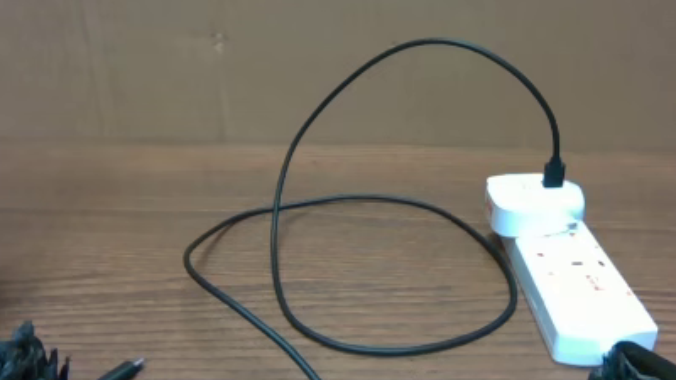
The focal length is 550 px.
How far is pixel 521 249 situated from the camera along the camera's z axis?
397mm

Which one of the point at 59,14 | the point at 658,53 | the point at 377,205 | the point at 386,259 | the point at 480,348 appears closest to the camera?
the point at 480,348

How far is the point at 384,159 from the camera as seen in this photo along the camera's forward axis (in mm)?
590

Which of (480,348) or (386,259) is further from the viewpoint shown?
(386,259)

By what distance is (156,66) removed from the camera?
1.989ft

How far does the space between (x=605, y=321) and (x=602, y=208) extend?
0.185 metres

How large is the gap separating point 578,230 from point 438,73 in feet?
0.794

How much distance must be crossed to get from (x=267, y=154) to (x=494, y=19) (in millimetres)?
279

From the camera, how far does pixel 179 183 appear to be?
55.2 centimetres

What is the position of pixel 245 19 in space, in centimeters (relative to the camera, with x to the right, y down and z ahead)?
(-9.8, -18.1, 57.3)

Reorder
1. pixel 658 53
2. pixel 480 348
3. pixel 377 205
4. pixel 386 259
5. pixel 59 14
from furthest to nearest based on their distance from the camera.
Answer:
pixel 59 14
pixel 658 53
pixel 377 205
pixel 386 259
pixel 480 348

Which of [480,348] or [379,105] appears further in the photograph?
[379,105]

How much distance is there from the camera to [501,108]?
0.595 m

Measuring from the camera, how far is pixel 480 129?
23.93 inches

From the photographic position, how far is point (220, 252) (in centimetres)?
44.6

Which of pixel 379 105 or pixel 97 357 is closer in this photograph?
pixel 97 357

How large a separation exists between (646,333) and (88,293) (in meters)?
0.374

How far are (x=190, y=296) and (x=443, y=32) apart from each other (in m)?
0.362

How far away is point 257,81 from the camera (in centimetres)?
60.4

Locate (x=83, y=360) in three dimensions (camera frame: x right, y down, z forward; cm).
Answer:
(-15.9, 10.7, 34.7)

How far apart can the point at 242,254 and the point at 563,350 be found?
0.243 meters

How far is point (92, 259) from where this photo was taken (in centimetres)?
44.1

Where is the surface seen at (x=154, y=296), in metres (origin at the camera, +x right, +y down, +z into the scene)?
(-0.132, 0.076, 0.399)
